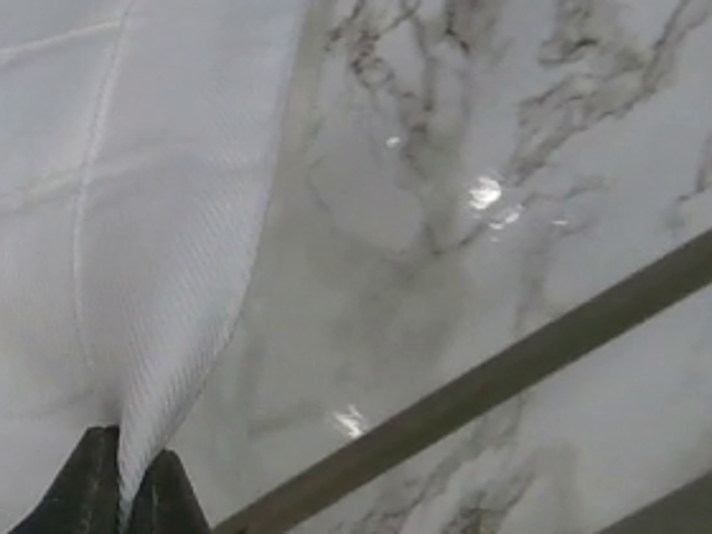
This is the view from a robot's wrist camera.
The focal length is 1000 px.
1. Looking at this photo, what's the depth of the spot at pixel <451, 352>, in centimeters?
Roughly 32.2 centimeters from the viewpoint.
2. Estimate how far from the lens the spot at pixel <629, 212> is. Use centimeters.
Looks like 34.3 centimeters.
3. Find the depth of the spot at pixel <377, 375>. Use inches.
Somewhere near 12.4 inches.
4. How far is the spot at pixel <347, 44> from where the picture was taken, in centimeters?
Approximately 32.2 centimeters.
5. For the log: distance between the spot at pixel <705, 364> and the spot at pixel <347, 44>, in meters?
Just about 0.157 meters.
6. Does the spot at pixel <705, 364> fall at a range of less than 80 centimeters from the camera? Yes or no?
yes
